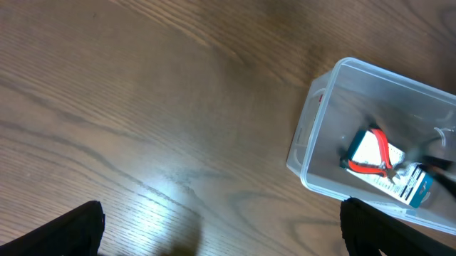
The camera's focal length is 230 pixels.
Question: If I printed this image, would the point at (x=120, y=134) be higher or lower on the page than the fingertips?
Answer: higher

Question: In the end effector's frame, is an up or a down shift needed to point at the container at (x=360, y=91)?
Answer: down

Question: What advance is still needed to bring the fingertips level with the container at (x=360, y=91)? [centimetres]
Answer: 31.4 centimetres

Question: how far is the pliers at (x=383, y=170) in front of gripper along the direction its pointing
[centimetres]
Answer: 24.3 centimetres

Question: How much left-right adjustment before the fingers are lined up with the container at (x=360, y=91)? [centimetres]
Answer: right 22.4 centimetres

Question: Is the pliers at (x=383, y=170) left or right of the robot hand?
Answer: right

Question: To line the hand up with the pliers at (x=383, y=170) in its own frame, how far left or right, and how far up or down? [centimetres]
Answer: right 25.7 centimetres and down 15.8 centimetres

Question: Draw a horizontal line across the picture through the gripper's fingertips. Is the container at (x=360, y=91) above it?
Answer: yes

